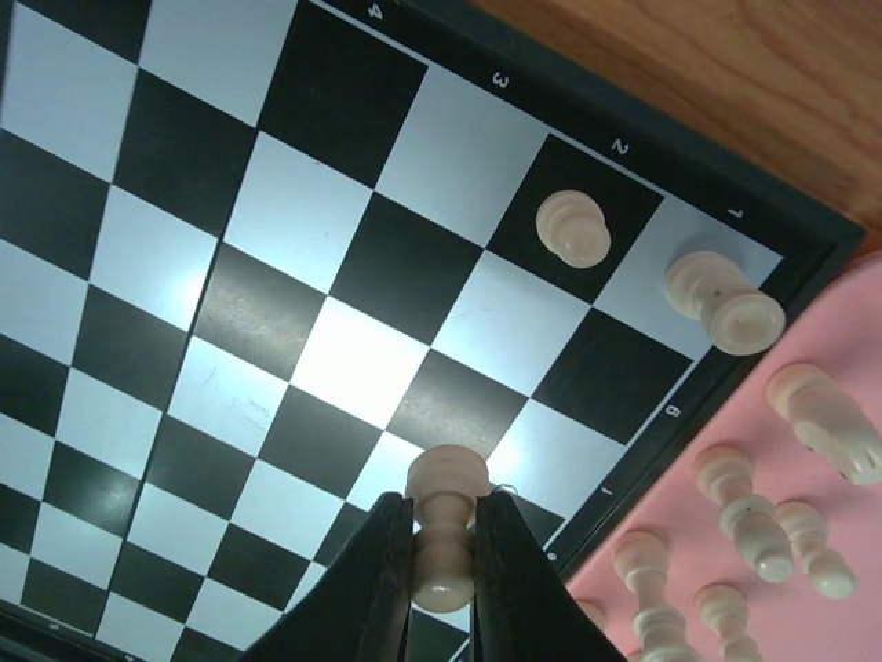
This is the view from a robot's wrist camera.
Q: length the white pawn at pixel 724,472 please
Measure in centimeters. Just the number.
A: 4
